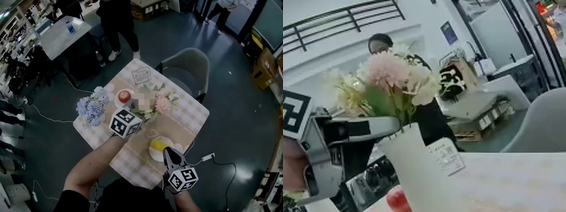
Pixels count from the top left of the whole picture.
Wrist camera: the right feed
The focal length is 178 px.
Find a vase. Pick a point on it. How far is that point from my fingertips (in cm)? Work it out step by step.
Where the fingertips would meet: at (388, 210), depth: about 10.7 cm
Vase: at (422, 174), depth: about 28.1 cm
Forward = object depth - fingertip depth = 28.1 - 10.7 = 17.4 cm
Right of the fingertips: about 4.4 cm
Down from the fingertips: about 2.5 cm
Straight-line distance = sqrt(forward^2 + right^2 + down^2) = sqrt(17.4^2 + 4.4^2 + 2.5^2) = 18.1 cm
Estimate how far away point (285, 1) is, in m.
3.284
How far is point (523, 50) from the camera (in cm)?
267.5
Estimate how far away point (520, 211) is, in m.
0.280
